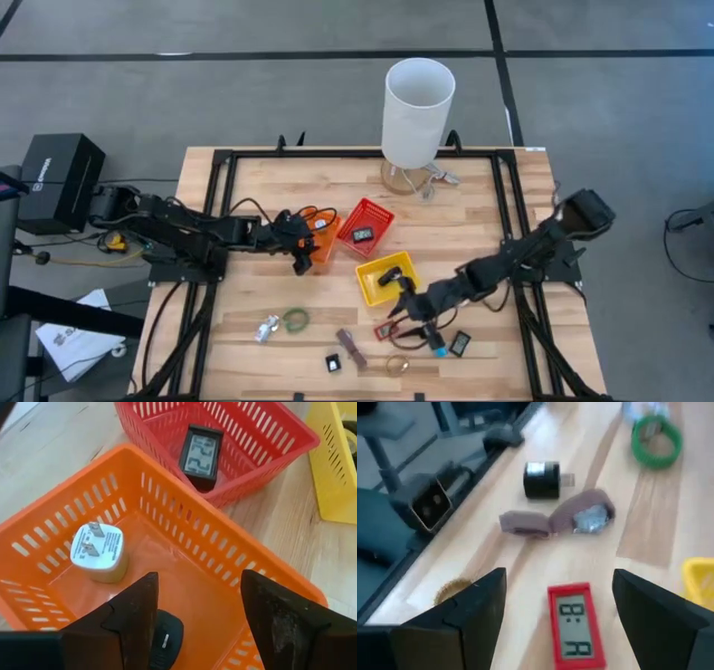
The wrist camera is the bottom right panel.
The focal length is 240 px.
(1) sideways and vertical correction to aim the gripper at the red display block at 571,624 in millimetres?
Solution: right: 14, then down: 66
(2) What's the depth of the red display block at 571,624 in this frame in millimetres?
Solution: 177
(3) distance camera the brown strip at 555,520
(Unit: millimetres)
Solution: 240
